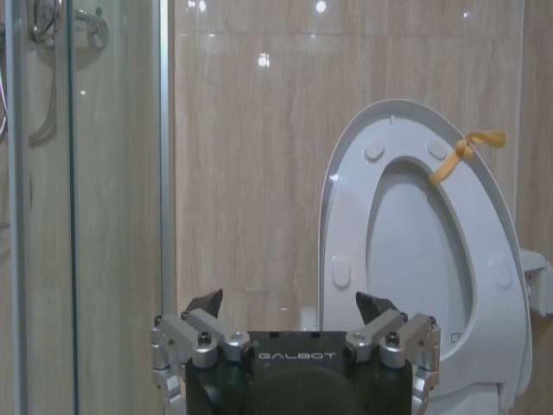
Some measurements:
How far does the camera sit from the lid at (346, 173)?
A: 1915 mm
B: 3429 mm
C: 1070 mm
D: 597 mm
D
Of the two, the point at (173, 146) and the point at (408, 212), which is closest to the camera?
A: the point at (173, 146)
B: the point at (408, 212)
B
Which is more close to camera, the point at (551, 328) or the point at (405, 157)?
A: the point at (551, 328)
B: the point at (405, 157)
B
So which is further, the point at (450, 149) or the point at (178, 128)?
A: the point at (450, 149)
B: the point at (178, 128)
B
Estimate the camera's range to the point at (325, 234).
A: 561 mm
B: 307 mm
A
